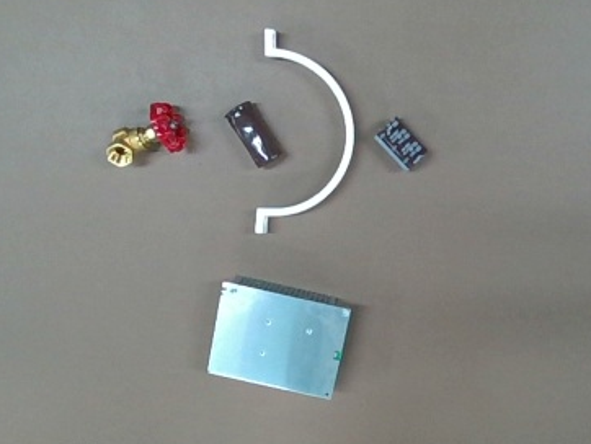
What distance separates the surface at (231, 22) from the camera, in cm? Just the number.
Answer:
63.3
Estimate depth: the capacitor at (253, 134). Use cm. Just the number.
Answer:
62.0
What's the distance from my viewpoint to the surface at (412, 257), in cm? Just the number.
Answer:
64.4
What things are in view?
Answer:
Valve, dark cylinder, white curved piece, small grey block, silvery box
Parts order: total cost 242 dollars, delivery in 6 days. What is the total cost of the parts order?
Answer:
242 dollars
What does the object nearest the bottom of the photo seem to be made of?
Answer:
It seems to be made mostly of metal.
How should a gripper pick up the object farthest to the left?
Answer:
Grip it firmly by its brass-coloured body, since the red handwheel may turn.
